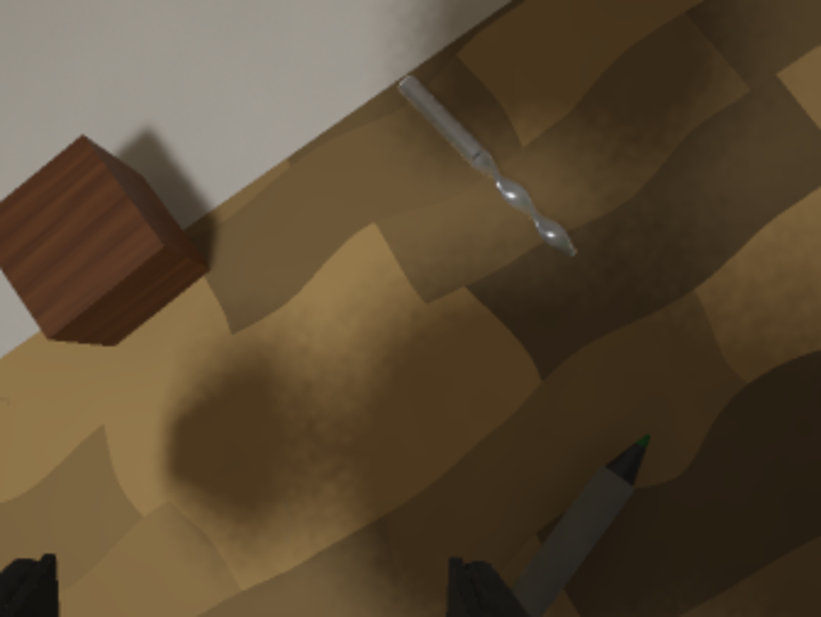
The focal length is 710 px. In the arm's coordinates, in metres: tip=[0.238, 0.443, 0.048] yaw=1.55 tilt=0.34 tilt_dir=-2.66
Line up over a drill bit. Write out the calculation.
Drill bit: pixel (483, 162)
Going straight down, the gripper lands at: (308, 530)
Gap right in the image ~ 0.042 m
Gap up in the image ~ 0.088 m
Image right, in the arm's axes = (cos(yaw), sin(yaw)) = (cos(1.55), sin(1.55)) = (0.021, 1.000)
Image up, in the arm's axes = (-sin(yaw), cos(yaw)) = (-1.000, 0.021)
Move = gap right * image right + gap up * image up = 0.042 * (0.021, 1.000) + 0.088 * (-1.000, 0.021) = (-0.087, 0.044) m
Target = tip + move = (0.238, 0.443) + (-0.087, 0.044) = (0.151, 0.487) m
Distance to move = sqrt((-0.087)**2 + 0.044**2) = 0.097 m
Lined up before the move (within 0.02 m)? 0.097 >= 0.02, so no
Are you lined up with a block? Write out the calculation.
Block: pixel (88, 247)
Going straight down, the gripper lands at: (308, 530)
Gap right in the image ~ -0.043 m
Gap up in the image ~ 0.063 m
Image right, in the arm's axes = (cos(yaw), sin(yaw)) = (cos(1.55), sin(1.55)) = (0.021, 1.000)
Image up, in the arm's axes = (-sin(yaw), cos(yaw)) = (-1.000, 0.021)
Move = gap right * image right + gap up * image up = -0.043 * (0.021, 1.000) + 0.063 * (-1.000, 0.021) = (-0.064, -0.042) m
Target = tip + move = (0.238, 0.443) + (-0.064, -0.042) = (0.174, 0.401) m
Distance to move = sqrt((-0.064)**2 + (-0.042)**2) = 0.077 m
Lined up (within 0.02 m)? 0.077 >= 0.02, so no
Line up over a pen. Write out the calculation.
Pen: pixel (532, 591)
Going straight down, the gripper lands at: (308, 530)
Gap right in the image ~ 0.050 m
Gap up in the image ~ -0.009 m
Image right, in the arm's axes = (cos(yaw), sin(yaw)) = (cos(1.55), sin(1.55)) = (0.021, 1.000)
Image up, in the arm's axes = (-sin(yaw), cos(yaw)) = (-1.000, 0.021)
Move = gap right * image right + gap up * image up = 0.050 * (0.021, 1.000) + (-0.009) * (-1.000, 0.021) = (0.010, 0.050) m
Target = tip + move = (0.238, 0.443) + (0.010, 0.050) = (0.248, 0.493) m
Distance to move = sqrt(0.010**2 + 0.050**2) = 0.051 m
Lined up before the move (within 0.02 m)? 0.051 >= 0.02, so no
